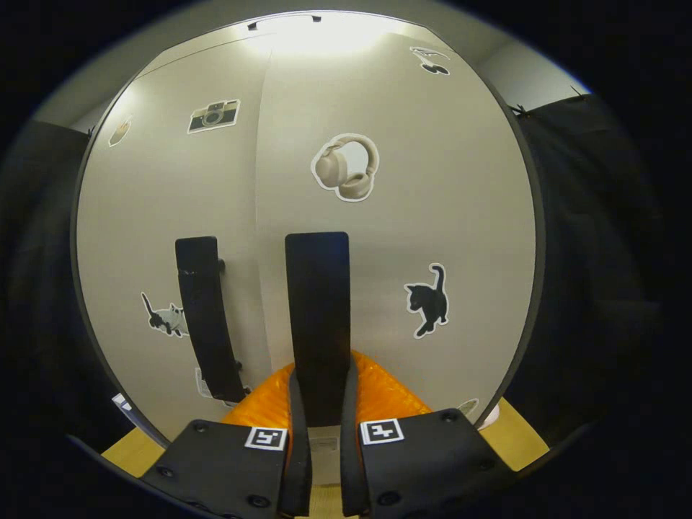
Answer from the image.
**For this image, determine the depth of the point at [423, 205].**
Relative to the camera, the point at [423, 205] sits at a depth of 6.1 inches.

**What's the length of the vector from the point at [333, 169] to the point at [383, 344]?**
Measured point to point, the point at [333, 169] and the point at [383, 344] are 5.8 inches apart.

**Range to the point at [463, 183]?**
The depth at the point at [463, 183] is 6.3 inches.

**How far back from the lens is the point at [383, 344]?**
The camera sees the point at [383, 344] at a depth of 6.5 inches.

